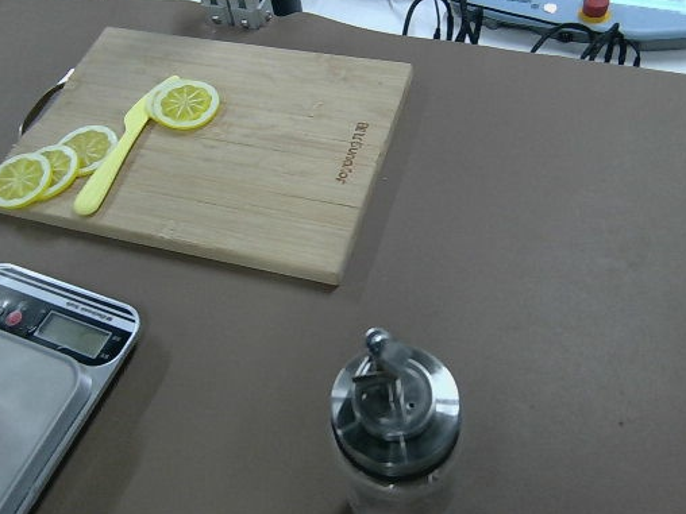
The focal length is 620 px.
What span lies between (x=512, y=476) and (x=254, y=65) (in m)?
0.428

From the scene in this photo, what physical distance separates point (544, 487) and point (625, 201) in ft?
0.775

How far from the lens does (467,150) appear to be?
20.99 inches

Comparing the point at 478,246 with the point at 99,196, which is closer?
the point at 478,246

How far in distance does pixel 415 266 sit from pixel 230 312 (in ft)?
0.471

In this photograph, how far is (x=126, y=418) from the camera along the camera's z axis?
1.404 ft

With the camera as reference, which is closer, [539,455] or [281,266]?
[539,455]

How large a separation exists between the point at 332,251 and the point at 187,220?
0.406ft

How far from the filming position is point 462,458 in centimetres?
39.1

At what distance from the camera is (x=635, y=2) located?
73.2 centimetres

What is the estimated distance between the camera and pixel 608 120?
53.6 cm

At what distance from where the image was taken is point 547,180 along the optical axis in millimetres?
507

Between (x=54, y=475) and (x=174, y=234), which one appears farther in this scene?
(x=174, y=234)

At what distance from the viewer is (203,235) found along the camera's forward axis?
490 mm

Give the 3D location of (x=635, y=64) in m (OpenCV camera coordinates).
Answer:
(0.309, -0.204, 0.658)

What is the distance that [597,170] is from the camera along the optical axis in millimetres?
507

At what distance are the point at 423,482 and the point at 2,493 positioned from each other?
270mm

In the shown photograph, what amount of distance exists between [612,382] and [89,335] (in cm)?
35.9

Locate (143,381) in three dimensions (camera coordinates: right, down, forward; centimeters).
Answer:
(-14.1, 8.8, 44.3)

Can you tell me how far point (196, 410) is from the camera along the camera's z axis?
16.78 inches

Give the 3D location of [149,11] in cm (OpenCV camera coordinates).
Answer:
(-21.2, -26.9, 68.6)

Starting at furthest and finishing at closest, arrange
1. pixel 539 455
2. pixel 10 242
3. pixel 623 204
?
pixel 10 242 → pixel 623 204 → pixel 539 455

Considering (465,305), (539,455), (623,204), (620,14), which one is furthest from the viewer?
(620,14)
